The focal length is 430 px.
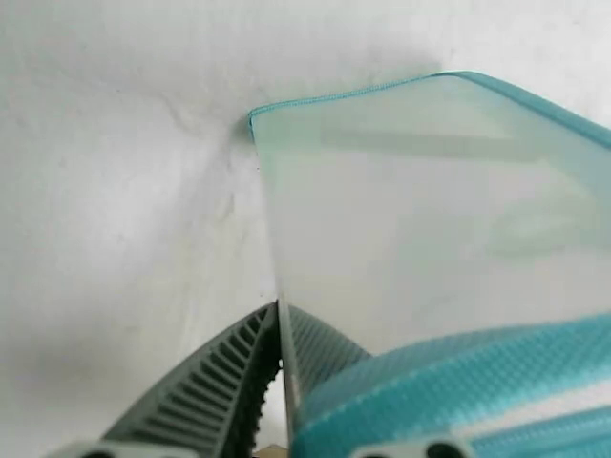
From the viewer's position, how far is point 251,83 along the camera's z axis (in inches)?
9.44

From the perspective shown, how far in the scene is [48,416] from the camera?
0.931 ft

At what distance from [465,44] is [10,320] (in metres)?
0.316

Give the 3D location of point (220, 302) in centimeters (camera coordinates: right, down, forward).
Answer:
(-5.3, 4.4, 26.6)

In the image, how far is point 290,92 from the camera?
240 mm

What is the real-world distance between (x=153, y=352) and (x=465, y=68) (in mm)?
251

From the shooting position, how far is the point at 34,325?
0.889 feet

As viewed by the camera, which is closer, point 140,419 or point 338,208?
point 140,419

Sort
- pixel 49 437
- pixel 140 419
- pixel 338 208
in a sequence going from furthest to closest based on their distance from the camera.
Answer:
1. pixel 49 437
2. pixel 338 208
3. pixel 140 419

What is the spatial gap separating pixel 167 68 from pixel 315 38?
8.3 centimetres

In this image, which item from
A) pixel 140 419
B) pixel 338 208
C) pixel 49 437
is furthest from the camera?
pixel 49 437

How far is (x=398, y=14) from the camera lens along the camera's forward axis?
23.2 centimetres

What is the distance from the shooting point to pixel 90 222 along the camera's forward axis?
257 mm

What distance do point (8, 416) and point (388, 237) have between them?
0.904 ft

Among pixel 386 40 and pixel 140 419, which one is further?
pixel 386 40

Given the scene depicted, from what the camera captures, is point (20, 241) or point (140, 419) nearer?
point (140, 419)

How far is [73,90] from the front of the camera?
0.241 m

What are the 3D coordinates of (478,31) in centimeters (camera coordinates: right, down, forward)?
(9.3, -10.8, 23.3)

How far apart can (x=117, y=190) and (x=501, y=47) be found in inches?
9.04

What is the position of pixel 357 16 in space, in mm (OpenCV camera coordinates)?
(28, -115, 232)

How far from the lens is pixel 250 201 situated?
25.3 centimetres

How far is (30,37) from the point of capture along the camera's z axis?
0.236 metres

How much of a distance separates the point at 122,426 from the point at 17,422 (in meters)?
0.273
